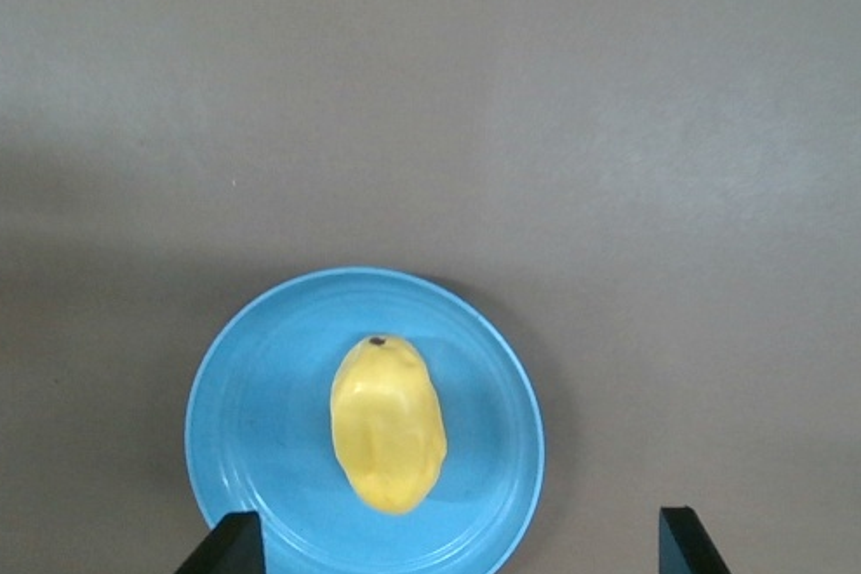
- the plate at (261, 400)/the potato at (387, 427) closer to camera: the potato
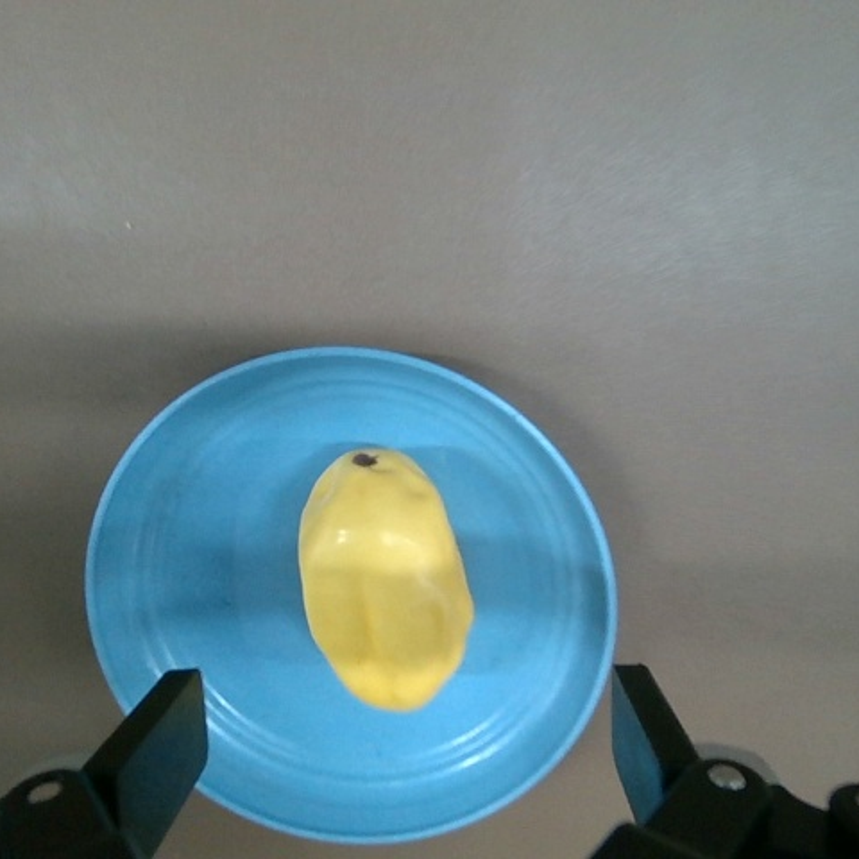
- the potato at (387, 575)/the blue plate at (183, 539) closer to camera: the potato
